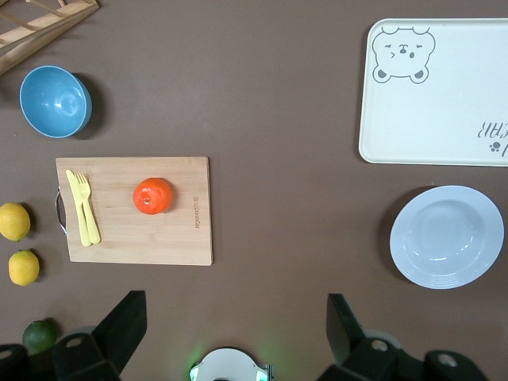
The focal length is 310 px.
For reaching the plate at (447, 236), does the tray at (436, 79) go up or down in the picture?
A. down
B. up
A
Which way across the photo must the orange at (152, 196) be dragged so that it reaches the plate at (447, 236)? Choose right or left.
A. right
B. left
A
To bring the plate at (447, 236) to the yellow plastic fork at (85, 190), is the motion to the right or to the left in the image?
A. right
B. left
B
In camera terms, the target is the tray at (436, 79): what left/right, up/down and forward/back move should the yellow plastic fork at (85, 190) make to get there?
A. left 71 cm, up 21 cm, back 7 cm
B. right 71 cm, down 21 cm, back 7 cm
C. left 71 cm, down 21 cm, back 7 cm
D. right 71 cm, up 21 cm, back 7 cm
D
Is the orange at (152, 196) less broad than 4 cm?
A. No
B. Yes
A
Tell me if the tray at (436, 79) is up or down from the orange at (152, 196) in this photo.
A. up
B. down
A
